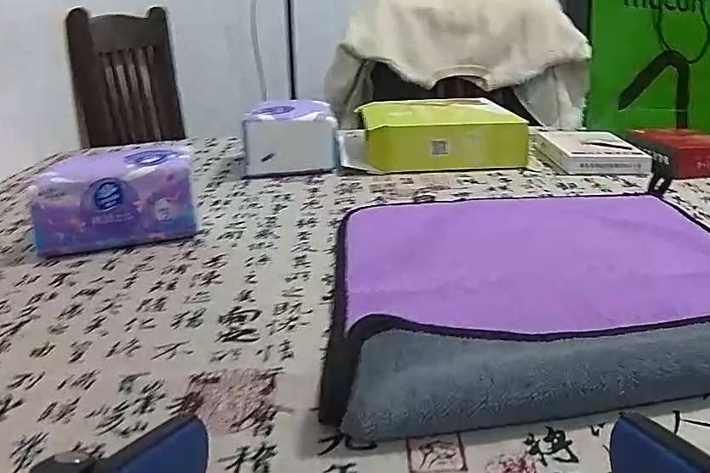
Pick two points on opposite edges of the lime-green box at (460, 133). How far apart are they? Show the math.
Physical size ≈ 17.0 cm
Endpoints: (366, 138), (528, 131)
Size in the image = √((528 − 366)² + (138 − 131)²) = 162 px
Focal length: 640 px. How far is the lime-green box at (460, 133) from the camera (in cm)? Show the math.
Distance = focal length × physical size ÷ size in the image = 640 × 17.0 ÷ 162 = 67.2 cm
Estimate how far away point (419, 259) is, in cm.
41.7
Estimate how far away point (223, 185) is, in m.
0.640
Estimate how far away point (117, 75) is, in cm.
105.8
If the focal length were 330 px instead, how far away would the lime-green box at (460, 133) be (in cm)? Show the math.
Distance = focal length × physical size ÷ size in the image = 330 × 17.0 ÷ 162 = 34.6 cm
